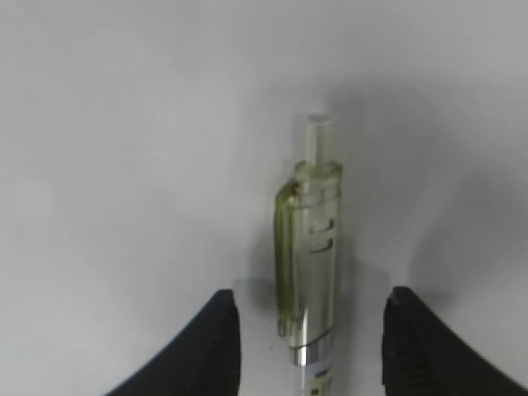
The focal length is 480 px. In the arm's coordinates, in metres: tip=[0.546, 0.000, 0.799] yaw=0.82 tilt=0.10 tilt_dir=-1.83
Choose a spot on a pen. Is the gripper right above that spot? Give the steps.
Pen: at (312, 308)
Where the gripper would land: (309, 302)
Offset right in the image ≈ 0.001 m
Offset up in the image ≈ 0.002 m
Image right, in the arm's axes = (cos(yaw), sin(yaw)) = (cos(0.82), sin(0.82)) = (0.682, 0.731)
Image up, in the arm's axes = (-sin(yaw), cos(yaw)) = (-0.731, 0.682)
Move = offset right × image right + offset up × image up = 0.001 × (0.682, 0.731) + 0.002 × (-0.731, 0.682) = (-0.001, 0.002) m
New position = tip + move = (0.546, 0.000) + (-0.001, 0.002) = (0.545, 0.002) m
Length of the move = √((-0.001)² + 0.002²) = 0.002 m
Lined up (within 0.02 m)? 0.002 < 0.02, so yes
